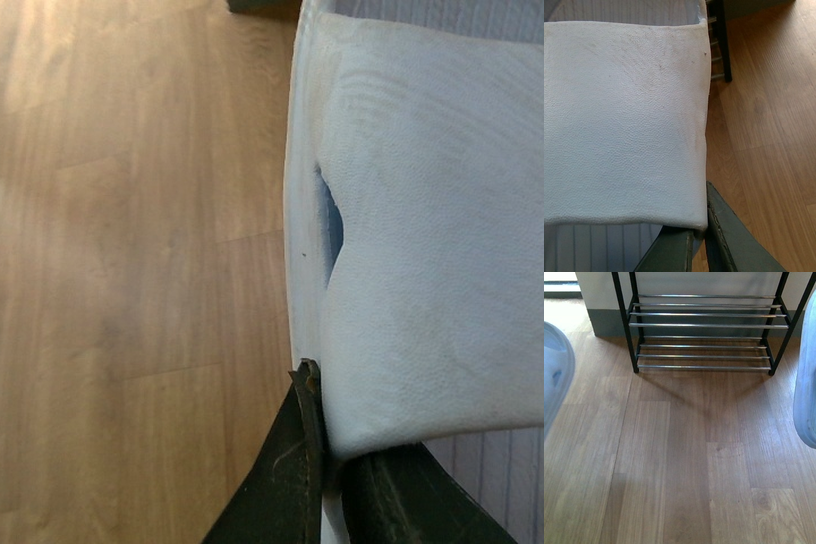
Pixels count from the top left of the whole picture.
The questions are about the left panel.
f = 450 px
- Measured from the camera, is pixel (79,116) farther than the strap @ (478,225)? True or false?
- True.
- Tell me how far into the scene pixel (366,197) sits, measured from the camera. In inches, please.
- The depth is 3.1 in.
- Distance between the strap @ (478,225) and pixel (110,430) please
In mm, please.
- Around 475 mm.
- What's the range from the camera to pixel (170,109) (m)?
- About 0.607 m.
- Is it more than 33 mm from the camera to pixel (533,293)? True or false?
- True.
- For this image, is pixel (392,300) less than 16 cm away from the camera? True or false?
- True.
